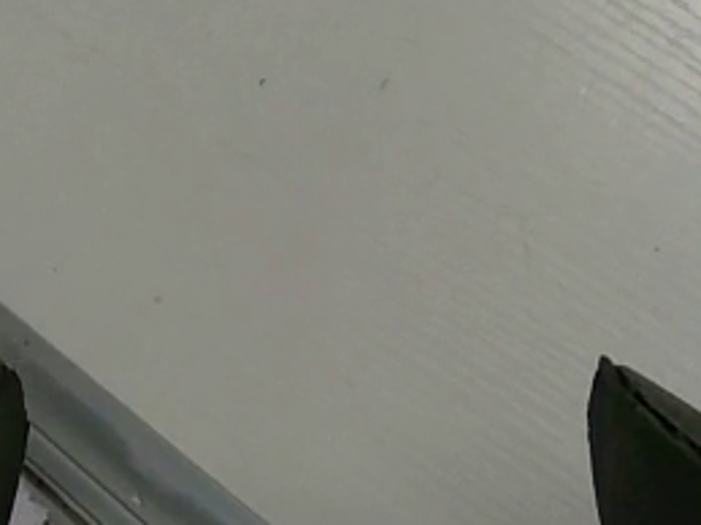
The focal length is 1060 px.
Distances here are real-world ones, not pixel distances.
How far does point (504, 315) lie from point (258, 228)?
0.277 ft

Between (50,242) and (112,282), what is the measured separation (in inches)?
1.19

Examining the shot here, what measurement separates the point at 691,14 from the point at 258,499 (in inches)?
7.53

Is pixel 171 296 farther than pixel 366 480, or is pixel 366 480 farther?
pixel 171 296

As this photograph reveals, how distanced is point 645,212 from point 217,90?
5.62 inches

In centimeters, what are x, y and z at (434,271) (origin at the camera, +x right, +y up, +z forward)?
(2.5, -0.3, 31.3)

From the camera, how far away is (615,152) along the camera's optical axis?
295 mm

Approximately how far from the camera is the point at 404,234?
31.8 centimetres

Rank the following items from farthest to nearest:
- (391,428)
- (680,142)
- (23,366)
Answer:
(23,366) > (391,428) > (680,142)

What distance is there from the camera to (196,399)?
0.341 meters

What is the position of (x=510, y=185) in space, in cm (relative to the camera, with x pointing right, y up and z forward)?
(4.6, 2.2, 30.6)

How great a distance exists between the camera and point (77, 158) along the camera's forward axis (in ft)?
1.203

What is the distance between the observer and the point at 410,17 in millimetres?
323

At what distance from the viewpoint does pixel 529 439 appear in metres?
0.298

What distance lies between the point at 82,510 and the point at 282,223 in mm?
120

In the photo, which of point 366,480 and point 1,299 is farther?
point 1,299

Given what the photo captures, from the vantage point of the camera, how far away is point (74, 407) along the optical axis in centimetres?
36.1

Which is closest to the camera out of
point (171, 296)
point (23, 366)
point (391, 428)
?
point (391, 428)

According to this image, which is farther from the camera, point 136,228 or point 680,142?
point 136,228

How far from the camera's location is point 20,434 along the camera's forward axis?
14.8 cm

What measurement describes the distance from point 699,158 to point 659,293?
0.125 feet

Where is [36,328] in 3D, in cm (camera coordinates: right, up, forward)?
(-10.9, -2.3, 36.8)

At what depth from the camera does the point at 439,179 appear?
1.033ft
